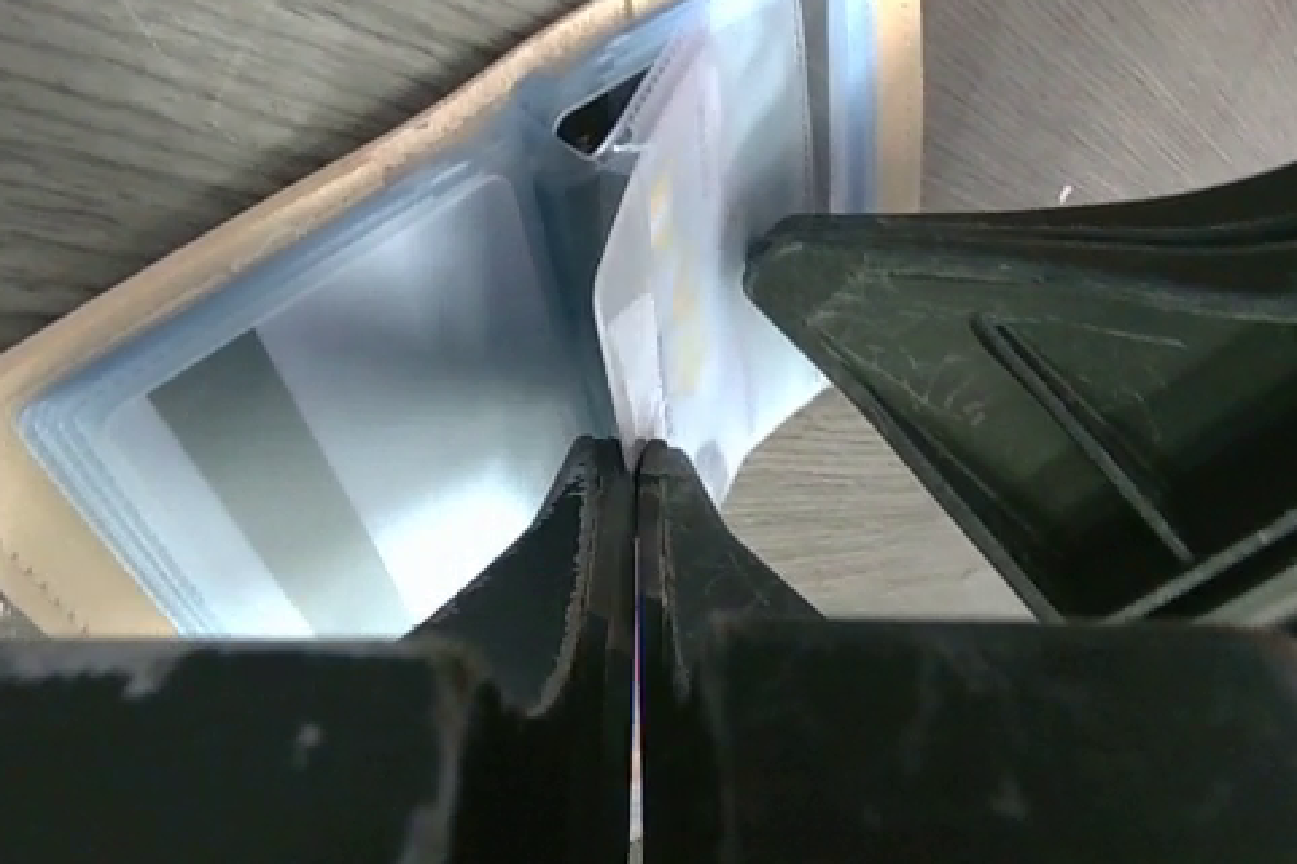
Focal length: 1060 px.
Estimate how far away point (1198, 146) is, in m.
0.327
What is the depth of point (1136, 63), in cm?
26.9
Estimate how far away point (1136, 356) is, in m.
0.156
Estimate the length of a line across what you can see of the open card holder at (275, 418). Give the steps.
True span: about 15.7 cm
Edge pixels: (36, 619), (918, 91)
Span in the image = sqrt((918 - 36)^2 + (619 - 91)^2) = 1028 px
